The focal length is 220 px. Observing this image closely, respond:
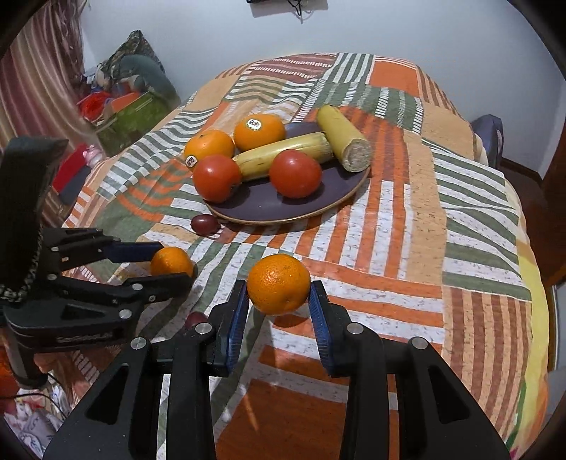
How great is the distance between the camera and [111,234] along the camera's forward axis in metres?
0.240

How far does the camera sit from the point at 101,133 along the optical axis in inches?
42.42

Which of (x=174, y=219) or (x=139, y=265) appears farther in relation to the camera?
(x=174, y=219)

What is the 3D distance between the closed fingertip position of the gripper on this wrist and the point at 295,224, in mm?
81

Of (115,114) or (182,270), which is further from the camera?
(115,114)

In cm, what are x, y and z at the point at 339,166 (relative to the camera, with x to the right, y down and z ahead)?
(6.9, -7.5, 22.6)

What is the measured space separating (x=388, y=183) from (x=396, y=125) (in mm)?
183

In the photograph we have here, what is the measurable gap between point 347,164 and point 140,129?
152.8 centimetres

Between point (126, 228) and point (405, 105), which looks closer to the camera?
point (126, 228)

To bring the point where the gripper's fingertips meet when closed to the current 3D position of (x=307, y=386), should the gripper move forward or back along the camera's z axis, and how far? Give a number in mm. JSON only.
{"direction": "back", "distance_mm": 21}

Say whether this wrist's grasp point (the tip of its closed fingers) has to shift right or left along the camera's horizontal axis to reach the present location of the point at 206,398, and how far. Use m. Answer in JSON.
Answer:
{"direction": "left", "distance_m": 0.022}

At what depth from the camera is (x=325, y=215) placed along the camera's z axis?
0.185 m

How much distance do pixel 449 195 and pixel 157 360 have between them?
10.54 inches

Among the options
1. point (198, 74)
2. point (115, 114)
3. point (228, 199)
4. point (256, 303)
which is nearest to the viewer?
point (256, 303)

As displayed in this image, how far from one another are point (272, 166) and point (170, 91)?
1.562 metres

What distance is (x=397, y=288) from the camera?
0.463 feet

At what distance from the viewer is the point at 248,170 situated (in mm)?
227

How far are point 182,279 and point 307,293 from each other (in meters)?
0.092

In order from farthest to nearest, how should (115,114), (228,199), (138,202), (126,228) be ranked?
(115,114) → (138,202) → (126,228) → (228,199)

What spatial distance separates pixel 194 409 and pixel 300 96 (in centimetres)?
43.9

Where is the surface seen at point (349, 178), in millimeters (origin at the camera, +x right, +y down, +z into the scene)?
(72, -56, 204)

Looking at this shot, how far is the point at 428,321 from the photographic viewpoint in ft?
0.381

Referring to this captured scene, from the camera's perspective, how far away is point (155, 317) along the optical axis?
0.482ft

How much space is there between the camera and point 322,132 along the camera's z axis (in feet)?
0.720

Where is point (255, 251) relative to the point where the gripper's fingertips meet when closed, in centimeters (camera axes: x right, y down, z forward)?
(-1.8, -2.3, 5.0)

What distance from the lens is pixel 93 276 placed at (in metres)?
0.186

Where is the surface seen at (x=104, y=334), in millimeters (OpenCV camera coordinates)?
(-87, 50, 75)
